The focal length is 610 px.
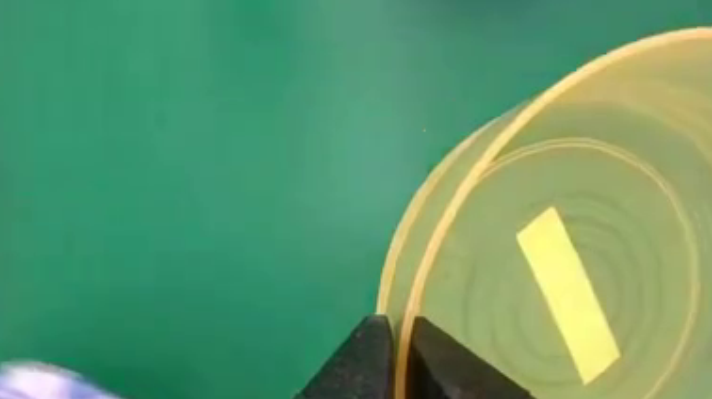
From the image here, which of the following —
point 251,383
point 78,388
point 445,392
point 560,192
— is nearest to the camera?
point 445,392

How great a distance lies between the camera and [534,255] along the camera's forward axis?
0.509ft

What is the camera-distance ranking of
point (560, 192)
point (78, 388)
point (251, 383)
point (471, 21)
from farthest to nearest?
1. point (471, 21)
2. point (251, 383)
3. point (78, 388)
4. point (560, 192)

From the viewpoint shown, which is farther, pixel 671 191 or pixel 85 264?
pixel 85 264

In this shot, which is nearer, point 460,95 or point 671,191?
point 671,191

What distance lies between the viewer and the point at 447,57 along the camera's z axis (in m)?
0.319

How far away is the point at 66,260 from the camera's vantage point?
288 mm

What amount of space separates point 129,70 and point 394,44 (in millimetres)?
134

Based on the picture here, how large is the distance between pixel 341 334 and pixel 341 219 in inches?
2.22

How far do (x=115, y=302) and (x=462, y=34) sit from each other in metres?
0.219

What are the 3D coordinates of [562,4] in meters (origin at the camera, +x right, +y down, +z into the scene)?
(0.108, -0.102, 0.330)

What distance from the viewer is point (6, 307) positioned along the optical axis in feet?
0.927

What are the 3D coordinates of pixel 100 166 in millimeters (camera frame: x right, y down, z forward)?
(-125, -16, 296)

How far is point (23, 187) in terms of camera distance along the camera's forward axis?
29.1 cm

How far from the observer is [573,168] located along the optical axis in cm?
15.2

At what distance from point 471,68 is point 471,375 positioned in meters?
0.260

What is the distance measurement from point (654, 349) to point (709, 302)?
0.018 metres

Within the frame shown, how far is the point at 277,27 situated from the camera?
0.314 meters

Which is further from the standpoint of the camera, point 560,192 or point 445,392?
point 560,192

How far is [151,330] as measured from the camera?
0.287m

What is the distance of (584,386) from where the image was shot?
0.158 m

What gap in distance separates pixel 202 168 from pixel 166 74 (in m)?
0.051

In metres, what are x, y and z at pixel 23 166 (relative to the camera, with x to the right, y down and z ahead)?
(-0.162, -0.016, 0.293)
